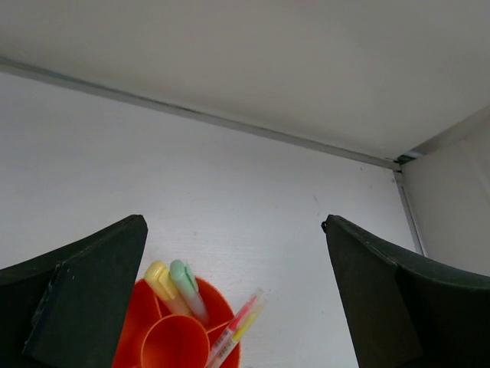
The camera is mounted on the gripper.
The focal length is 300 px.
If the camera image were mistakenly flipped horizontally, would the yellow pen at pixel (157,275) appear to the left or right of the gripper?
right

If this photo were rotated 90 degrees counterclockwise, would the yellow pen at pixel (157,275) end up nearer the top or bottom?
bottom

